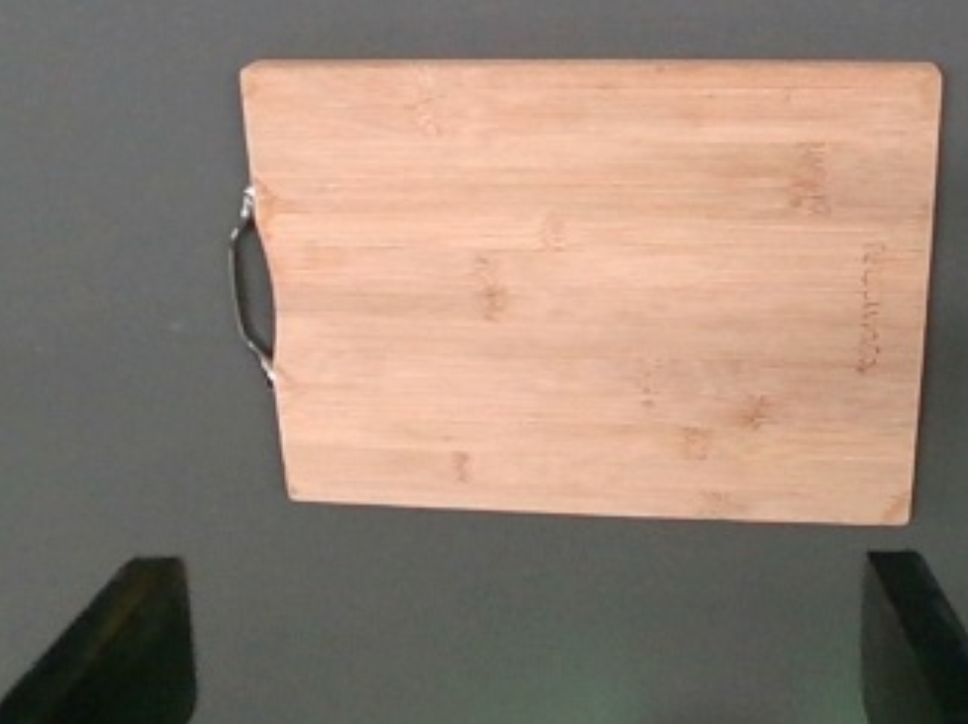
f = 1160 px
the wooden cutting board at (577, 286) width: 0.323 m
